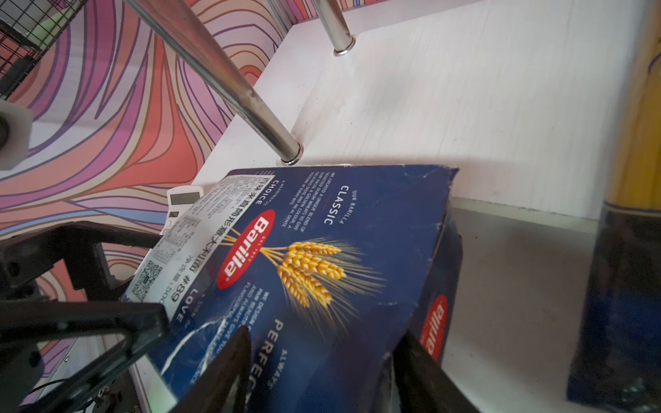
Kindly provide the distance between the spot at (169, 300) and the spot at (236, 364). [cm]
9.4 centimetres

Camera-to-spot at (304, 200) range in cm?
15.9 centimetres

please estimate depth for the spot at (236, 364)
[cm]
7.9 centimetres

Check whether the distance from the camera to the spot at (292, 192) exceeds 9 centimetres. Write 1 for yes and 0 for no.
1

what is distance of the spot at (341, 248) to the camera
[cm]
12.0 centimetres

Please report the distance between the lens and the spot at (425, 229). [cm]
11.0 centimetres

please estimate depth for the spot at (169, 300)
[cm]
14.6 centimetres

